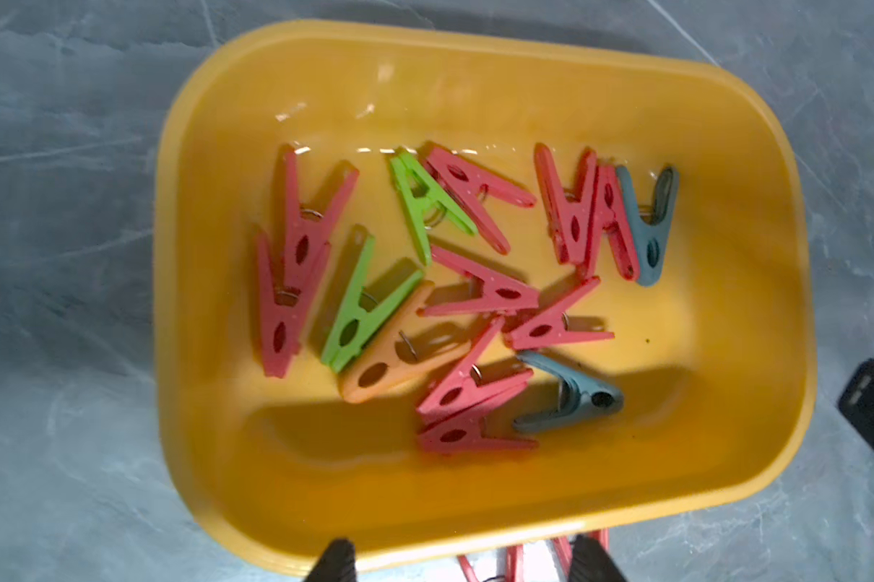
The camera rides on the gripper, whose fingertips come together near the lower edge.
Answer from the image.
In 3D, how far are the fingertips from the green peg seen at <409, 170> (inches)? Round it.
6
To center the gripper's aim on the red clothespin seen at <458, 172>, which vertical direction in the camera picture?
up
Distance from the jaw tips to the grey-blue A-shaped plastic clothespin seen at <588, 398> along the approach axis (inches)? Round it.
5
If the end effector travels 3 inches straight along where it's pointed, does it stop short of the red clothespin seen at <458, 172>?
Yes
